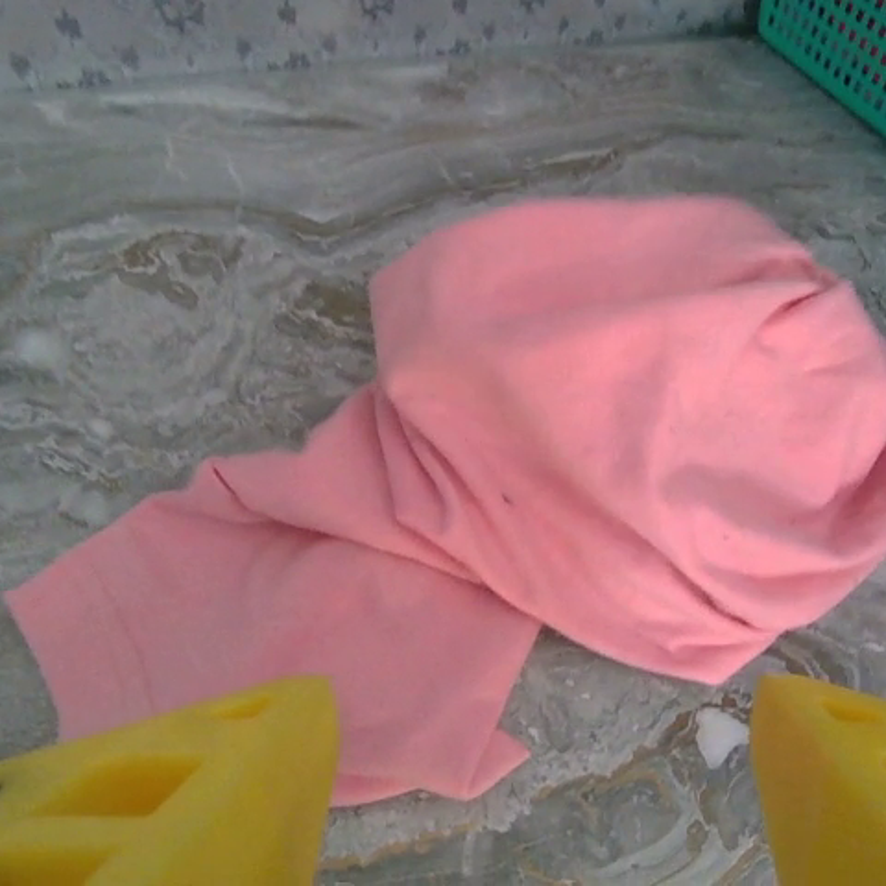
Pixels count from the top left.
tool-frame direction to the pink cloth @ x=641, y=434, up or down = down
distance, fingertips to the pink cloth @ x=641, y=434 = 143 mm
